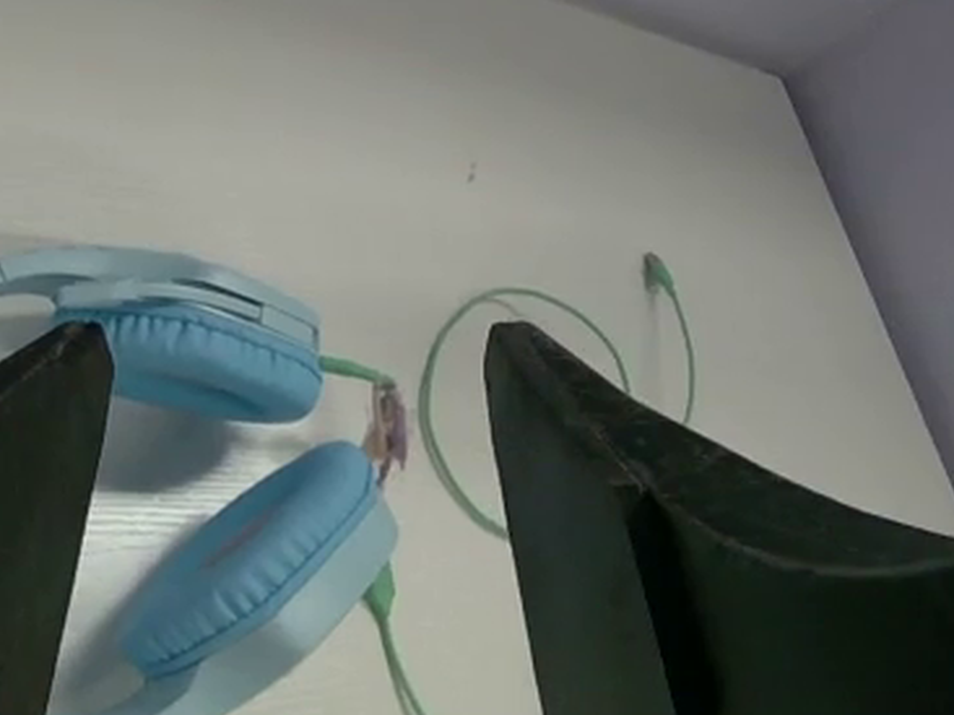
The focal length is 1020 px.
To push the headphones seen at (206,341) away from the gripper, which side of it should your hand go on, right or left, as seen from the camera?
right
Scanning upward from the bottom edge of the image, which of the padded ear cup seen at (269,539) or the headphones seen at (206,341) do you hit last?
the headphones
